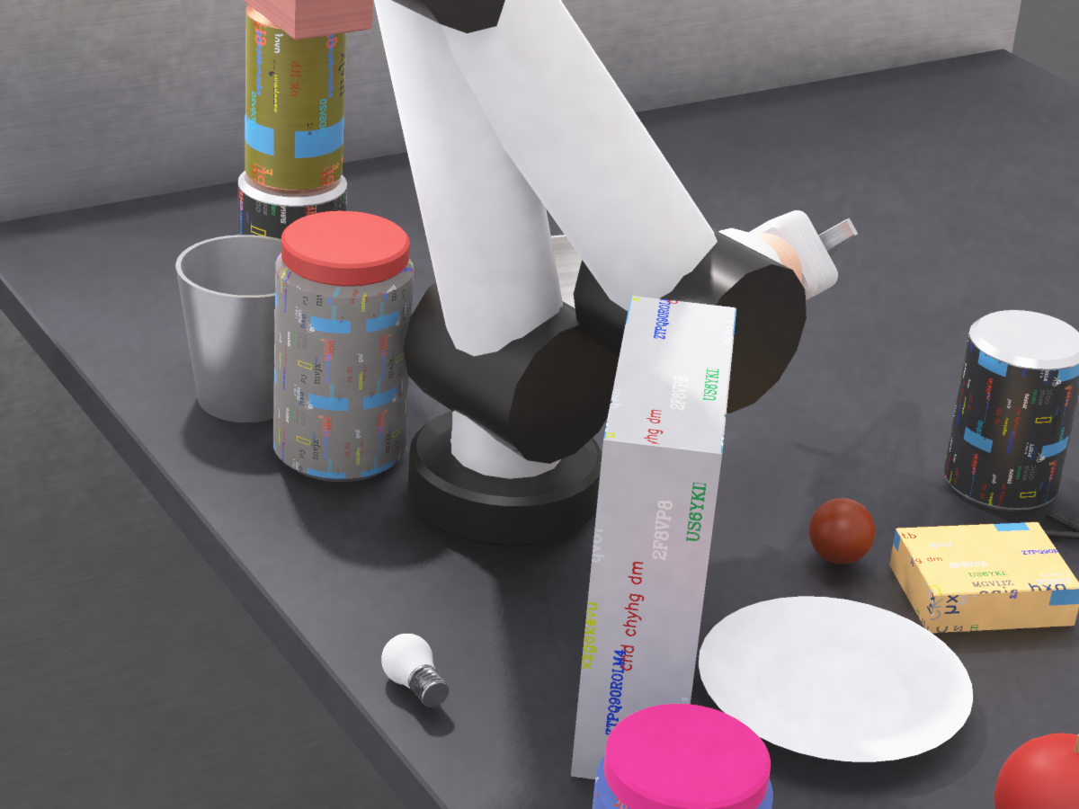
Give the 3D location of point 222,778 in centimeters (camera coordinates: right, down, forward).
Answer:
(-29.2, 34.5, 207.9)

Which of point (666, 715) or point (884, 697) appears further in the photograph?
point (884, 697)

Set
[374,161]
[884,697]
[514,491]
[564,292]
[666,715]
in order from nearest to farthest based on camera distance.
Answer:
[666,715] < [884,697] < [514,491] < [564,292] < [374,161]

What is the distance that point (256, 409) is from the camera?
146.0cm

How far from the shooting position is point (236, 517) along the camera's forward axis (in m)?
1.366

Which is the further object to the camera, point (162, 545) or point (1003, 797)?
point (162, 545)

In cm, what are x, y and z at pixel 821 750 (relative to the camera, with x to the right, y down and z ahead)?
(14.8, 18.2, 118.7)

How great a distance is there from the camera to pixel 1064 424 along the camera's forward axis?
1410 mm

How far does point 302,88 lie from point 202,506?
291 millimetres

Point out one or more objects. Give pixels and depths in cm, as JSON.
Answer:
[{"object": "bulb", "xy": [414, 668], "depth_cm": 121.1}, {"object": "can", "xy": [1013, 410], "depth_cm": 139.5}]

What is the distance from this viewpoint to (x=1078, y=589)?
4.309ft

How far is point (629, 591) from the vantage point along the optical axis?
1.113 meters

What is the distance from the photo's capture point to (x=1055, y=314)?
1684 millimetres

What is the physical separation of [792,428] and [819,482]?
6.8 cm

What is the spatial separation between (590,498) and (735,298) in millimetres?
191

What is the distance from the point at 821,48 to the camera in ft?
6.729

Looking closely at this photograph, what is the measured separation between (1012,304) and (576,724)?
2.221 ft

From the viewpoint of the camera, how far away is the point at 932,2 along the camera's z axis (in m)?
2.098
